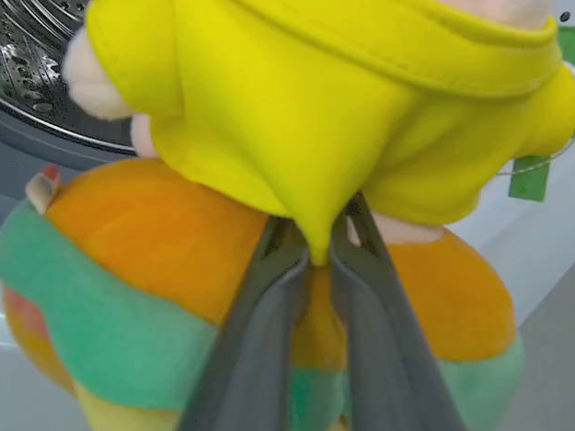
the soft pink-headed plush laundry at column 335, row 57 camera range (cm):
8.0
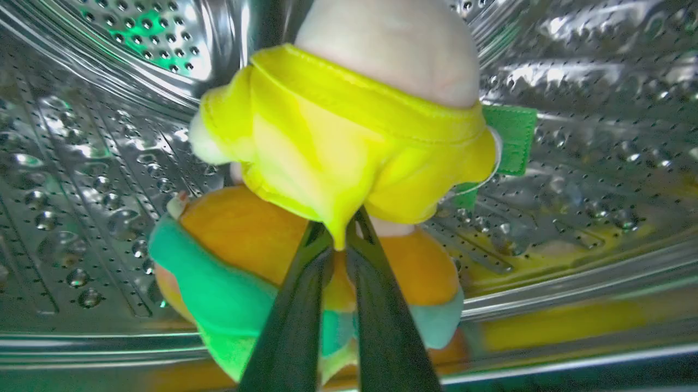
point column 481, row 31 camera range (cm):
27.1
